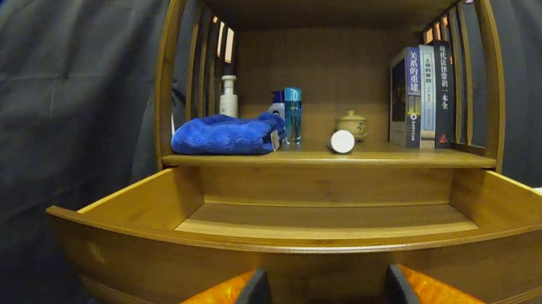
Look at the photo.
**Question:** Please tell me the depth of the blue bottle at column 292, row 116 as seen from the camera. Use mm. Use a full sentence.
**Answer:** Looking through the camera, the blue bottle at column 292, row 116 is about 615 millimeters away.

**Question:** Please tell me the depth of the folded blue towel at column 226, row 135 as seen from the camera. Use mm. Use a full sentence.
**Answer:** Looking through the camera, the folded blue towel at column 226, row 135 is about 410 millimeters away.

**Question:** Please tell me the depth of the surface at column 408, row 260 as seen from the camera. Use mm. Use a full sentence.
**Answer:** Looking through the camera, the surface at column 408, row 260 is about 121 millimeters away.

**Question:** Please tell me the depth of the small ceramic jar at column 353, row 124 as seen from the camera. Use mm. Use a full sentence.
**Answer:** Looking through the camera, the small ceramic jar at column 353, row 124 is about 594 millimeters away.

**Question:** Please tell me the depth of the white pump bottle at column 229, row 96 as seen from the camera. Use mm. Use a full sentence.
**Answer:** Looking through the camera, the white pump bottle at column 229, row 96 is about 629 millimeters away.

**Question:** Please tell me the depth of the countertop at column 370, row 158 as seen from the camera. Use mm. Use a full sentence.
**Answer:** Looking through the camera, the countertop at column 370, row 158 is about 360 millimeters away.

